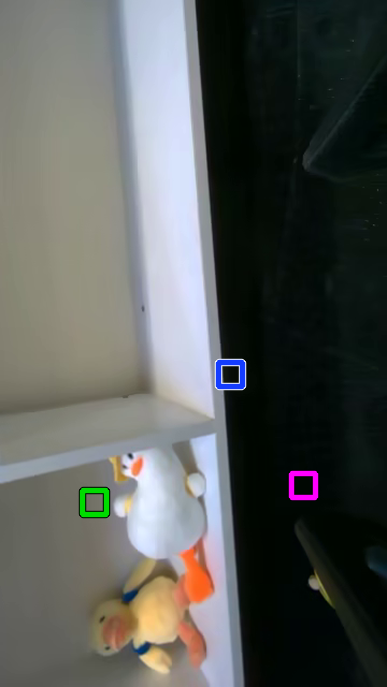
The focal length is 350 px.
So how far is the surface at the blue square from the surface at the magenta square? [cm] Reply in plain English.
The direct distance between the surface at the blue square and the surface at the magenta square works out to 14.8 centimeters.

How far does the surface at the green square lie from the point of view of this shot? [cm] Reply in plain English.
The surface at the green square is at a depth of 43.9 centimeters.

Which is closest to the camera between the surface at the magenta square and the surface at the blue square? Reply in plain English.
Of the surface at the magenta square and the surface at the blue square, nearest the camera position is the surface at the magenta square.

